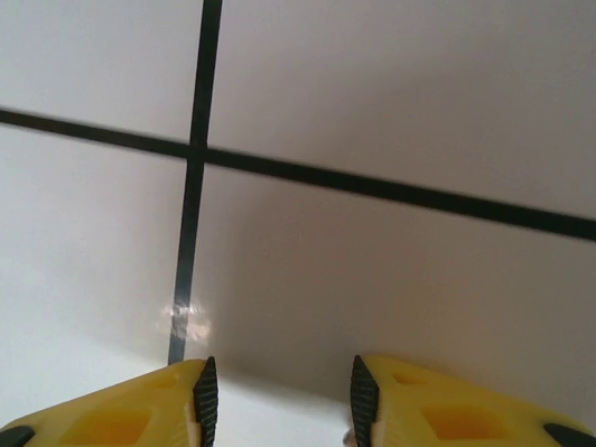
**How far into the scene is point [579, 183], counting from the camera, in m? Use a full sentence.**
From where the picture was taken, point [579, 183] is about 0.077 m away.

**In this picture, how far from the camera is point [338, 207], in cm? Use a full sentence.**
Measured from the camera, point [338, 207] is 8.7 cm away.

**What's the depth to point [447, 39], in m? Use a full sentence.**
The distance between the lens and point [447, 39] is 0.076 m.

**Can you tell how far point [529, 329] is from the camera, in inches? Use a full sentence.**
In camera coordinates, point [529, 329] has a depth of 3.3 in.

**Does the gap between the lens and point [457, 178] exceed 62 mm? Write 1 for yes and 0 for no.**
1

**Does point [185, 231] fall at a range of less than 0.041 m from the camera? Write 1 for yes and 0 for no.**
0

